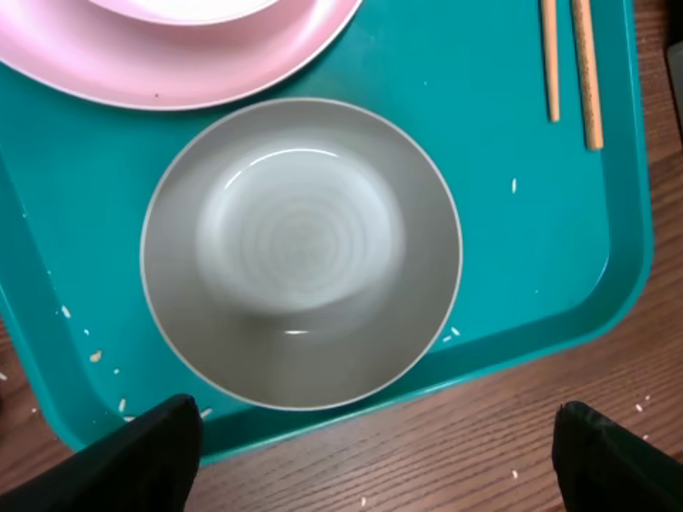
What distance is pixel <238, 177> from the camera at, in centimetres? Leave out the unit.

20.8

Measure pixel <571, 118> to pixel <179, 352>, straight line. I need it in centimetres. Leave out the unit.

21.4

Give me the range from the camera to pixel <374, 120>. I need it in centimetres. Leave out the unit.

17.0

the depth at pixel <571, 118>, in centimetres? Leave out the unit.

22.9

